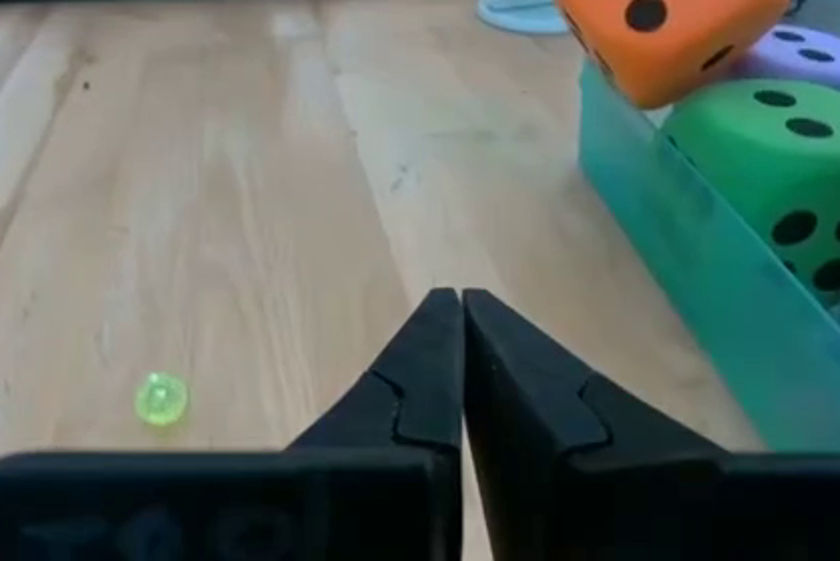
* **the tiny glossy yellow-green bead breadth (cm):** 2.0
